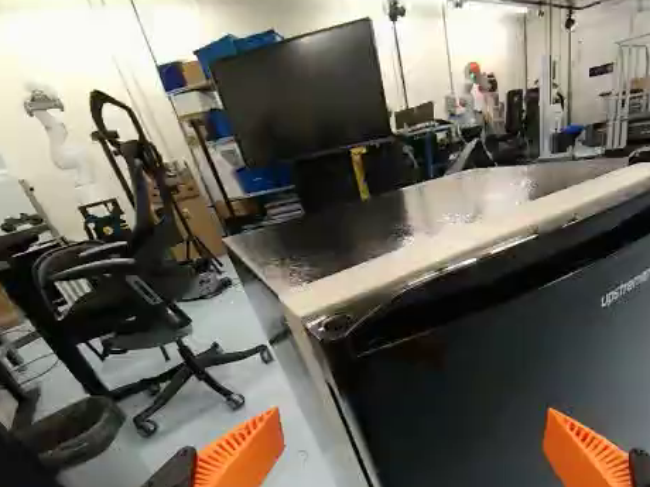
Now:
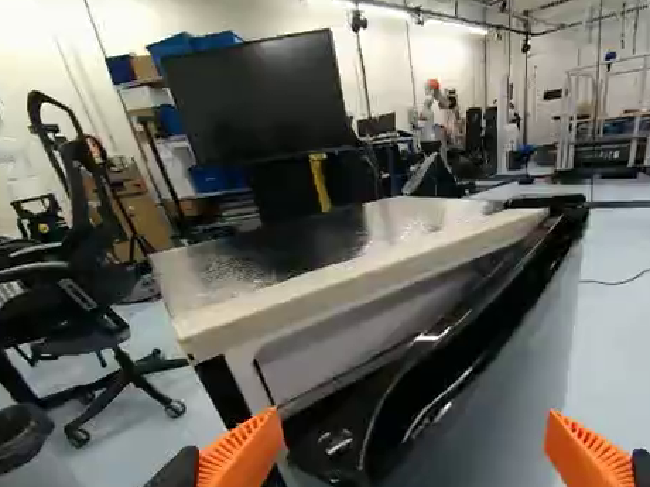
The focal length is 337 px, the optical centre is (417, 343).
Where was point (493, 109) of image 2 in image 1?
[535, 90]
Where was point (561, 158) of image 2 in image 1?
[613, 136]
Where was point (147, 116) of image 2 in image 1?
[198, 120]
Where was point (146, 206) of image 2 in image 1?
[199, 209]
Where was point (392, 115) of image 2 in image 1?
[429, 104]
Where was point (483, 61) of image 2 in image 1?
[523, 41]
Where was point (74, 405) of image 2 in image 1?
[141, 397]
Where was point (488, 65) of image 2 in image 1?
[528, 45]
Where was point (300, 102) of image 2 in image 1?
[342, 94]
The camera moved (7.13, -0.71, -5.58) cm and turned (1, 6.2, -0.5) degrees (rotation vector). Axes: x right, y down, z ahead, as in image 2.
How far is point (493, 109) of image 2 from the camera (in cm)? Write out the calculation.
Match in image 1: (535, 90)
Lens distortion: small
Corrected for the turn = (535, 90) rotated by (-1, -6.2, 0.5) degrees = (496, 108)
Parallax in x = 496 - 493 = 3 px, too small to triangulate
Depth by eye ~ 786.0 cm
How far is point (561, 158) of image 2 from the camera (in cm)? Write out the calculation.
Match in image 1: (613, 136)
Lens distortion: small
Corrected for the turn = (613, 136) rotated by (-1, -6.2, 0.5) degrees = (567, 156)
Parallax in x = 567 - 561 = 6 px, too small to triangulate
Depth by eye ~ 572.9 cm
